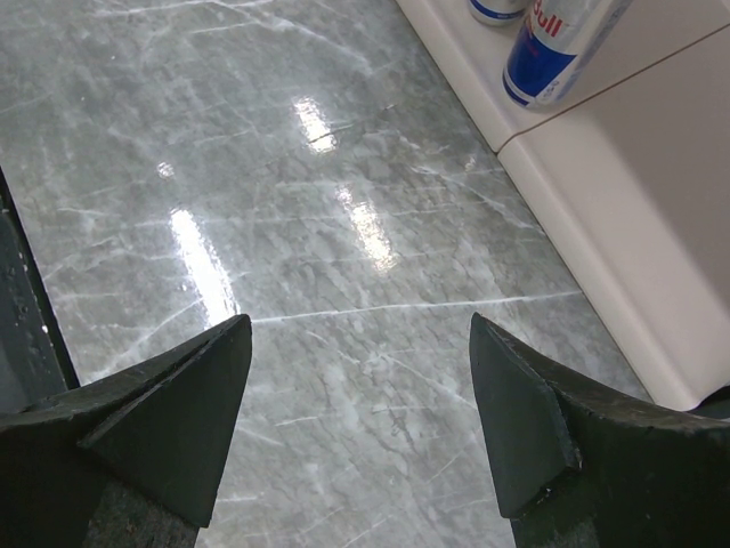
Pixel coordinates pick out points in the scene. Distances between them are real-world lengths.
The Euclidean distance from the spot at pixel 674,255 to the spot at pixel 207,291 measures 35.2cm.
The spot at pixel 237,360 and the spot at pixel 674,255 differ in depth, and the closer of them is the spot at pixel 237,360.
The spot at pixel 207,291 has a depth from the camera of 34.5cm.
